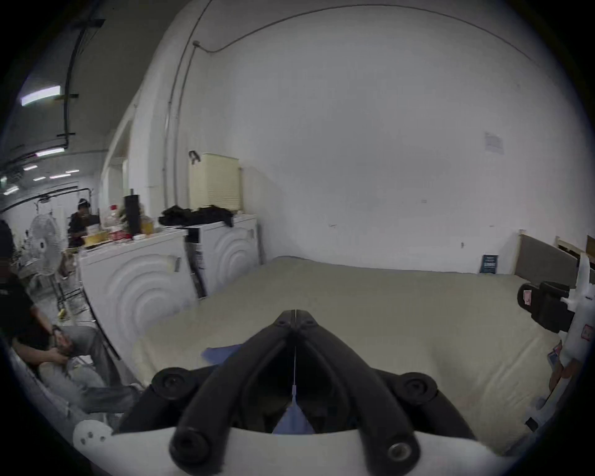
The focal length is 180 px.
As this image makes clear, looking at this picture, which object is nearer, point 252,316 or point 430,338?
point 430,338

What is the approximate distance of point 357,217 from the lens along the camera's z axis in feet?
3.793

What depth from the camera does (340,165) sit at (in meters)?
1.128

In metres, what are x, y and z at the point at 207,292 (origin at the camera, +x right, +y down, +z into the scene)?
(-0.533, 0.316, 0.913)

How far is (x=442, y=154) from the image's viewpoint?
2.687ft

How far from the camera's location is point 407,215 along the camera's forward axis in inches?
39.89

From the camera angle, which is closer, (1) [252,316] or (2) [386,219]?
(1) [252,316]

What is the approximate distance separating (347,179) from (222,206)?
36.95 inches

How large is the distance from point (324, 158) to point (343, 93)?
0.547 m

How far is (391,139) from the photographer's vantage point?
0.946 metres

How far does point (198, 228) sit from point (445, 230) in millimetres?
1524

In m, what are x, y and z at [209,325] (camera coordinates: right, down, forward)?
(-0.340, 0.335, 0.569)

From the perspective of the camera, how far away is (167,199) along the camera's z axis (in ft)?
4.436

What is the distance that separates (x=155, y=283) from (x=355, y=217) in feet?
4.022

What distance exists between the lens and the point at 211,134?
1521mm

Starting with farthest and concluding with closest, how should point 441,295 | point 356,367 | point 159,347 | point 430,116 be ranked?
1. point 430,116
2. point 441,295
3. point 159,347
4. point 356,367

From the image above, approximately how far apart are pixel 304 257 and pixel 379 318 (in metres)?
0.854

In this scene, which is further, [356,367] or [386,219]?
[386,219]

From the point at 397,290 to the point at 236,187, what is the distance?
1367mm

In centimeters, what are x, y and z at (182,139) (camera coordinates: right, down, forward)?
(-119.0, -102.4, 137.5)

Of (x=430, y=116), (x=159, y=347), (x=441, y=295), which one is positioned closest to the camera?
(x=159, y=347)

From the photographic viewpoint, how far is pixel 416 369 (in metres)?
0.325

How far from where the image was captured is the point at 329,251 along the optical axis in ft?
4.218
